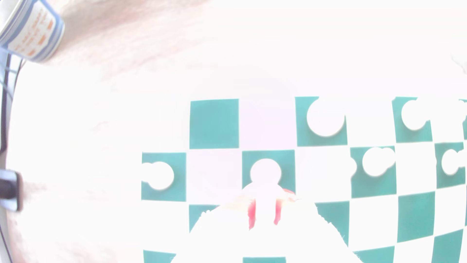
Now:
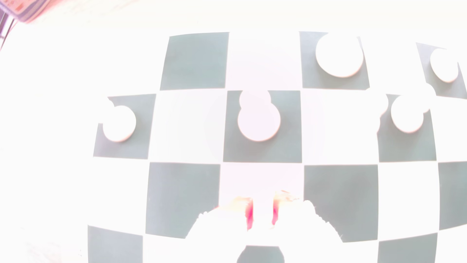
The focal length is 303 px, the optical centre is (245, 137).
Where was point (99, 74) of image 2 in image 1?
[133, 130]
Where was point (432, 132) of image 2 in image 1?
[394, 173]
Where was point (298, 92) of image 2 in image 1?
[293, 150]
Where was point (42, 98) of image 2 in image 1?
[80, 147]
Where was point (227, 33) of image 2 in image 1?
[237, 101]
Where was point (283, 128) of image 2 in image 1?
[283, 177]
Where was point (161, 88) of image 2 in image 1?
[190, 148]
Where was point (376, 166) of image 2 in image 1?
[348, 202]
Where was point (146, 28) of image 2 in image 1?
[168, 89]
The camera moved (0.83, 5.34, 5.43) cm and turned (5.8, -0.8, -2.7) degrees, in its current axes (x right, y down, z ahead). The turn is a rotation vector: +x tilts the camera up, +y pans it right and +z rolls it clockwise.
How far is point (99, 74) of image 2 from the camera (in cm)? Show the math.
In image 1: (133, 130)
Lens distortion: too large to triangulate
Depth by eye ≈ 16.7 cm
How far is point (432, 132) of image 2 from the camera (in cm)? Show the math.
In image 1: (394, 173)
Lens distortion: too large to triangulate
Depth by eye ≈ 13.2 cm
